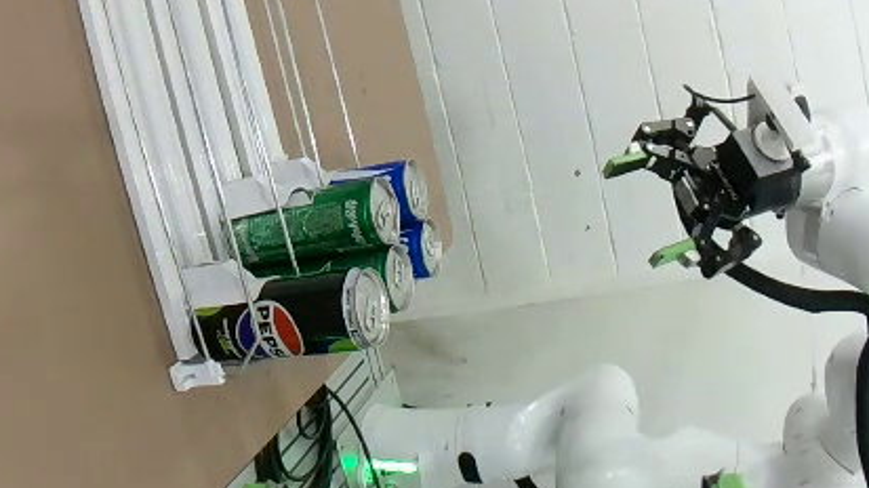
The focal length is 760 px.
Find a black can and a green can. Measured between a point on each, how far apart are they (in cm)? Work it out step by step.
Black can: pixel (329, 312), depth ≈ 48.7 cm
Green can: pixel (348, 217), depth ≈ 54.3 cm
Difference in the image plane ≈ 6.4 cm
Depth difference = 54.3 − 48.7 = 5.6 cm
Total distance = √(difference in the image plane² + depth difference²) = √(6.4² + 5.6²) = 8.5 cm
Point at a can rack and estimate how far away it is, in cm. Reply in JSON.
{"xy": [165, 7], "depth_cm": 55.6}
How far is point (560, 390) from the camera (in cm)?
103.1
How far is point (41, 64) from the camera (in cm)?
44.3
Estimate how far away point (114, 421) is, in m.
0.466
